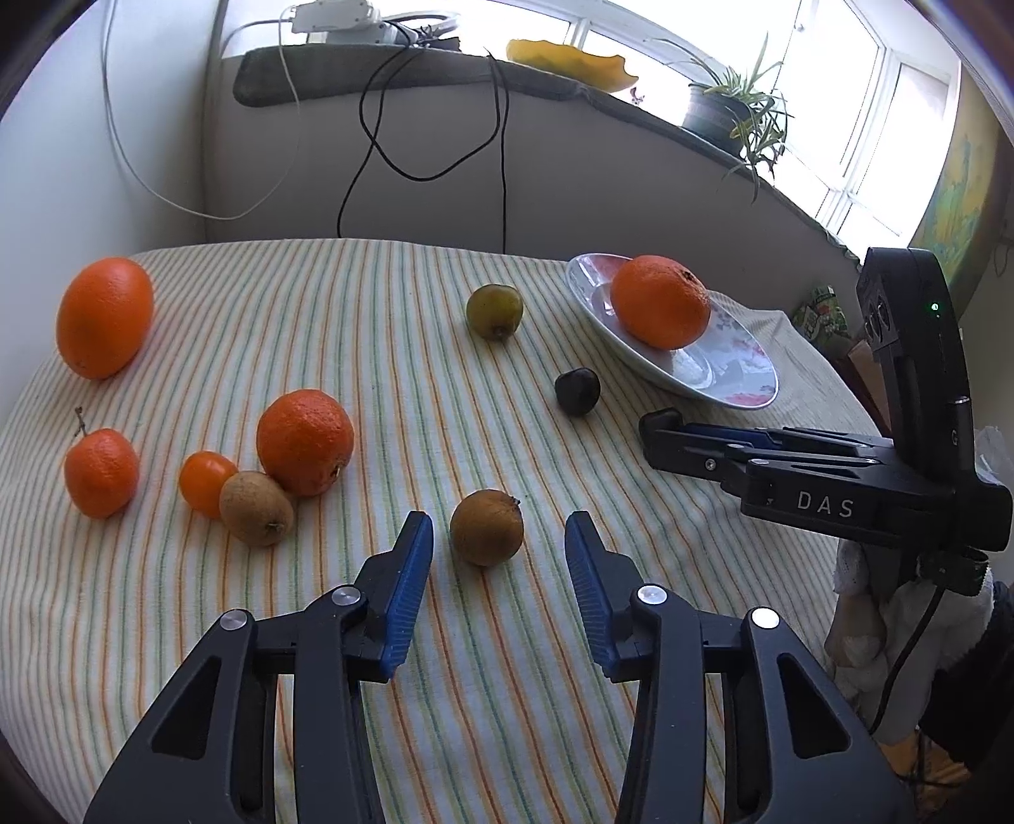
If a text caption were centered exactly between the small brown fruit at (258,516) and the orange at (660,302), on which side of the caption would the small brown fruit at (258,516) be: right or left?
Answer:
left
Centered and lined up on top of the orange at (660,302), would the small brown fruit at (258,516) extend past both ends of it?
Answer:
no
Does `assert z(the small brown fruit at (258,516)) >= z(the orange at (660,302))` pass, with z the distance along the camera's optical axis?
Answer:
no
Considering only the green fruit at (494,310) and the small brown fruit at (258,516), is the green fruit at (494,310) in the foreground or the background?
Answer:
the background
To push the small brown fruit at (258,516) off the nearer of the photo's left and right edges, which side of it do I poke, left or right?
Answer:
right
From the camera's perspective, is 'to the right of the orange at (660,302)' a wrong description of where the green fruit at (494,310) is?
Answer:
yes
